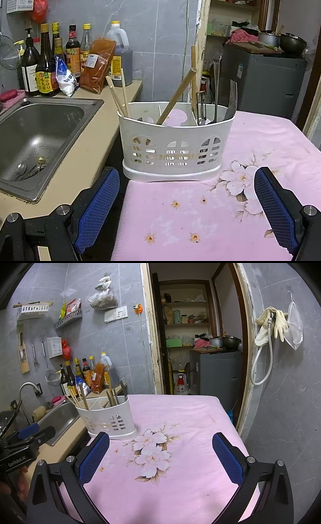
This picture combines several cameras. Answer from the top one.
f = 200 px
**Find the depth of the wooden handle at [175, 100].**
23.6 cm

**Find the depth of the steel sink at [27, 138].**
60.0 cm

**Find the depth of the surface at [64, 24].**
68.8 cm

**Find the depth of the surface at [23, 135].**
58.4 cm

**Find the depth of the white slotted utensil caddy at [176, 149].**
29.9 cm

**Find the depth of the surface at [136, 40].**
71.9 cm

